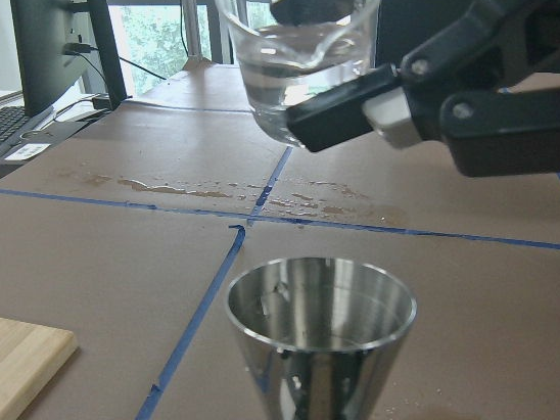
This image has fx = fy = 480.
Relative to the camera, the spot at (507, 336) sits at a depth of 15.9 inches.
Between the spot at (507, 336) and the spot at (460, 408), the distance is 3.7 inches.
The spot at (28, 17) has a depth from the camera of 31.5 inches.
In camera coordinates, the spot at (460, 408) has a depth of 13.6 inches.
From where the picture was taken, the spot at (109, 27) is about 40.7 inches away.
